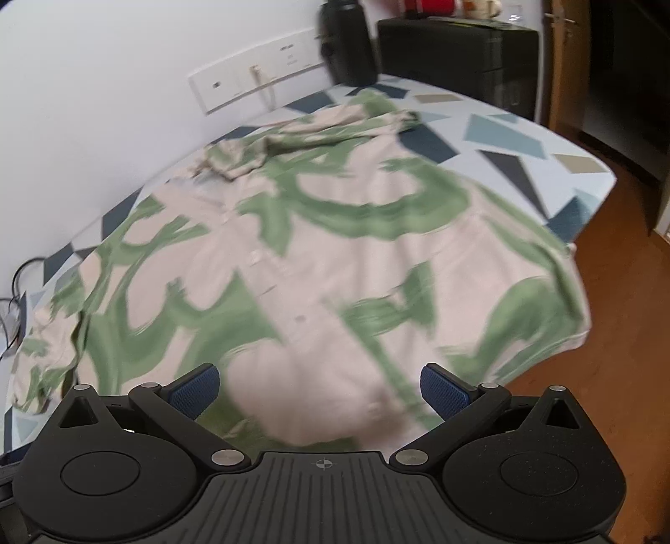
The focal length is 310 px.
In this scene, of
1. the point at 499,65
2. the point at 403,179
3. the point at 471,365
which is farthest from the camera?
the point at 499,65

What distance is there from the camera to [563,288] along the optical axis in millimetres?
229

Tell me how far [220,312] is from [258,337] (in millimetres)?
49

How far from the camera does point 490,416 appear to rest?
68 millimetres

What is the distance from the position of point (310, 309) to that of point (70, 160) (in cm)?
55.1

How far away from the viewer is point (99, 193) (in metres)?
0.487

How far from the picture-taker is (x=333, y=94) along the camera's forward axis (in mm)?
557

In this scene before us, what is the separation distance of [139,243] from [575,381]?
1132 millimetres

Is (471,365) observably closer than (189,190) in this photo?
Yes

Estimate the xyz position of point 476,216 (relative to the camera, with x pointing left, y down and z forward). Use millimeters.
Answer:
(-146, -67, 263)

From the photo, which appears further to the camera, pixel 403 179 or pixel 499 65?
pixel 499 65

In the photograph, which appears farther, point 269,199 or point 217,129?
point 217,129

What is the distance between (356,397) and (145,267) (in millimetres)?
289

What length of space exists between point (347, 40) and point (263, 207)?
17.30 inches

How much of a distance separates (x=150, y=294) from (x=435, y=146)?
1.271ft

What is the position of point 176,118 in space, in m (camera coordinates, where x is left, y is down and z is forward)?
(0.269, -0.322, 0.489)

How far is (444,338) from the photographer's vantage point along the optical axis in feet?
0.701

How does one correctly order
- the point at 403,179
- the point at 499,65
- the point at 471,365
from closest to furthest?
the point at 471,365, the point at 403,179, the point at 499,65

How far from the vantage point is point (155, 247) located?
0.361m

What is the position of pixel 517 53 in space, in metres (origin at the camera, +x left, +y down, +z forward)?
(-0.404, -0.481, 0.407)

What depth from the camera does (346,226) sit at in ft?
0.948

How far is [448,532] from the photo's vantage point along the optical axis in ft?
0.114

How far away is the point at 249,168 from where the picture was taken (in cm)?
40.5
